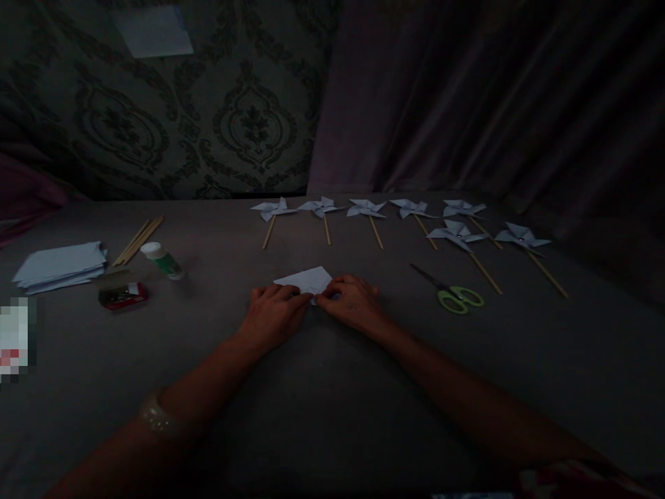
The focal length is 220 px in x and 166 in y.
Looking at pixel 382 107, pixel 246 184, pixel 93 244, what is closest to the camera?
pixel 93 244

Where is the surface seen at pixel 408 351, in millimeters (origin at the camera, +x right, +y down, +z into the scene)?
(87, 159, 275)

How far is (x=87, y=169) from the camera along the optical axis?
0.57 metres

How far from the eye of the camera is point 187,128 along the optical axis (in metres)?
0.55

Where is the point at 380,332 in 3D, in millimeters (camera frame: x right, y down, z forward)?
(56, 131, 274)

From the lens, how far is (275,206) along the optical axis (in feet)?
1.87

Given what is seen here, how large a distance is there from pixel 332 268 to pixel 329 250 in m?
0.06

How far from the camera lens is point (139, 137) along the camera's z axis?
21.29 inches

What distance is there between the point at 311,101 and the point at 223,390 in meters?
0.77

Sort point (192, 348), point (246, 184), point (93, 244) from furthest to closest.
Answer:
point (246, 184)
point (93, 244)
point (192, 348)

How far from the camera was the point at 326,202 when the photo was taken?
0.61 metres

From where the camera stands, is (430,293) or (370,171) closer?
(430,293)

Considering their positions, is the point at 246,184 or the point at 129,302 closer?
the point at 129,302

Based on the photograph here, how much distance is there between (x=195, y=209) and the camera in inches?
21.70

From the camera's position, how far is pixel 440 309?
37.6 centimetres

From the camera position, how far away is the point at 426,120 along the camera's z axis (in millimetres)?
572

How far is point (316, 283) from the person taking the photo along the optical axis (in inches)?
15.28

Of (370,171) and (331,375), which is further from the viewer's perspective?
(370,171)

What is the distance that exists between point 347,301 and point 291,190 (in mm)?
616

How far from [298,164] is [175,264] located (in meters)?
0.56

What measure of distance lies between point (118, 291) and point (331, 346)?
1.200ft

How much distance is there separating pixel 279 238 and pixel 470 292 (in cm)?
37.8

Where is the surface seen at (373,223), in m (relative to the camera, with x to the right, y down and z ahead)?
(0.097, -0.082, 0.568)
